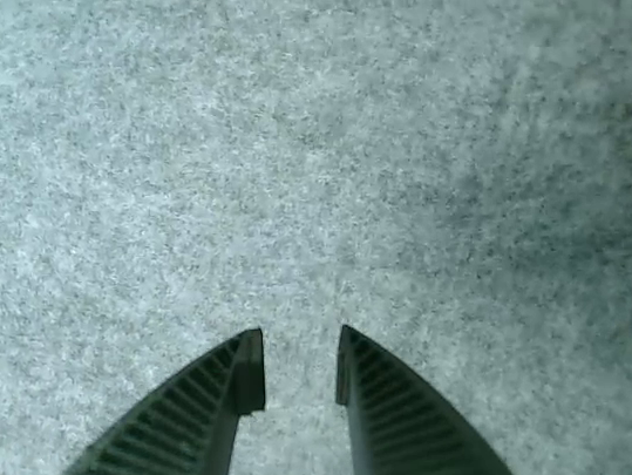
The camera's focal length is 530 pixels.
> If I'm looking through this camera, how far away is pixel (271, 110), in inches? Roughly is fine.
8in.
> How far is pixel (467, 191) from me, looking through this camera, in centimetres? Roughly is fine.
The depth is 20cm.
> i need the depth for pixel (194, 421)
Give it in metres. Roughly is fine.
0.10m or so.
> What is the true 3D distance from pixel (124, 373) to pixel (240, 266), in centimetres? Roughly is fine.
approx 7cm
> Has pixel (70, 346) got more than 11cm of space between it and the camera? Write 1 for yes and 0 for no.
1
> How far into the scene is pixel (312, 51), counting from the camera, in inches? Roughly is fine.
8in or so.
